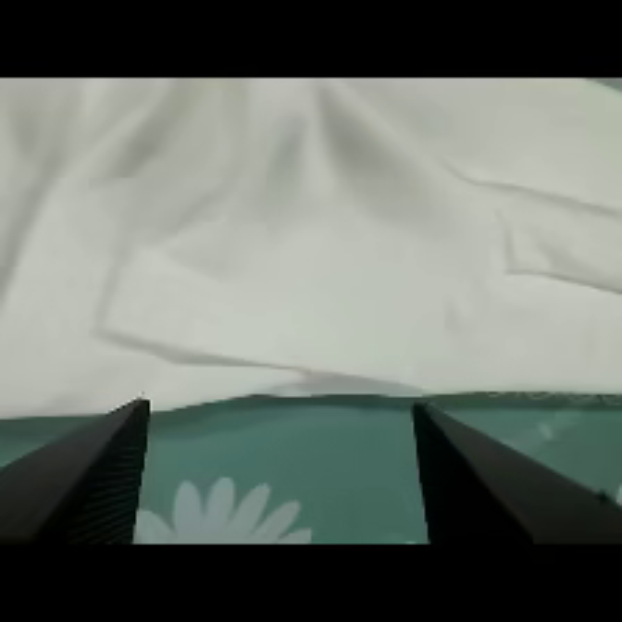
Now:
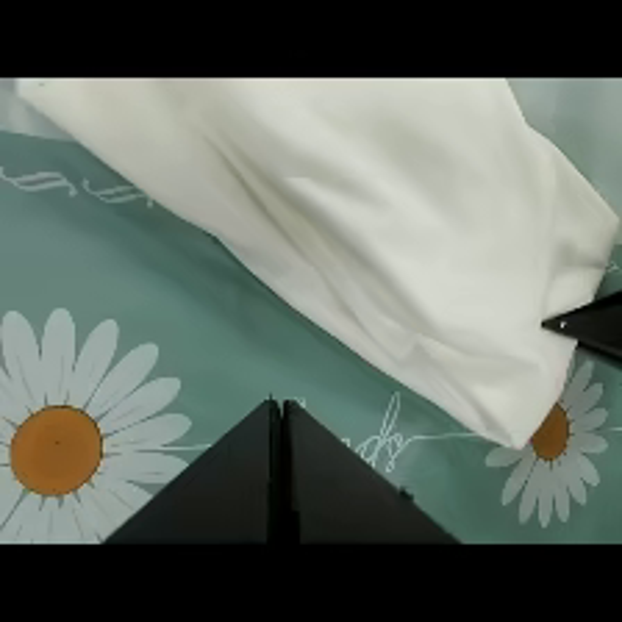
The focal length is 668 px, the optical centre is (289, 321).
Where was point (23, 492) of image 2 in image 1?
out of view
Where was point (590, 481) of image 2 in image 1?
out of view
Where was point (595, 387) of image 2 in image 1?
out of view
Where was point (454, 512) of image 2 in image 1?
out of view
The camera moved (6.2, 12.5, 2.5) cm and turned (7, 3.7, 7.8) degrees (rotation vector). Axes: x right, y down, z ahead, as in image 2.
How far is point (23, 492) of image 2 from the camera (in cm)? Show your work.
Match in image 1: out of view, so can't triangulate
Depth by eye ≈ 27.4 cm
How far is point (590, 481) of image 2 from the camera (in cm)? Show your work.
Match in image 1: out of view, so can't triangulate
Depth by eye ≈ 45.9 cm
